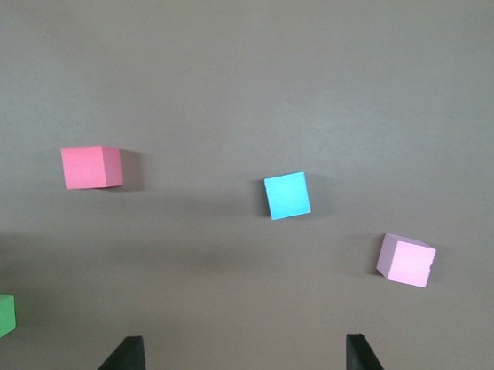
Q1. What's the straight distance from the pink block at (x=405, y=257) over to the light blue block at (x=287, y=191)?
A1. ~20.2 cm

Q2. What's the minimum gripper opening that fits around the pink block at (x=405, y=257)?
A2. ~7.6 cm

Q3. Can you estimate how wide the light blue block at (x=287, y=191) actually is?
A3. ~5.7 cm

